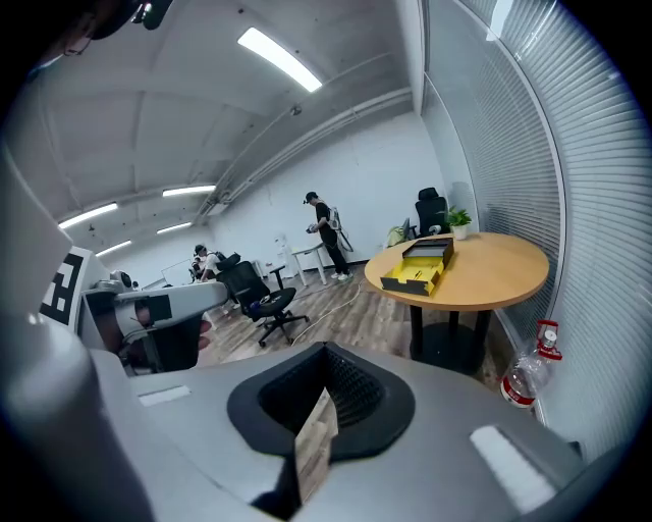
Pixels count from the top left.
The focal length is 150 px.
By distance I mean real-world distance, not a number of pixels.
What distance separates the spot at [287, 139] from the spot at [400, 210]?

Just about 2.96m.

hey which is further back, the box at [423, 267] or the spot at [312, 283]

The spot at [312, 283] sits farther back.

Tell me the distance from the camera to the spot at [226, 216].

The depth is 5.23m.

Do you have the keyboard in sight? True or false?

false

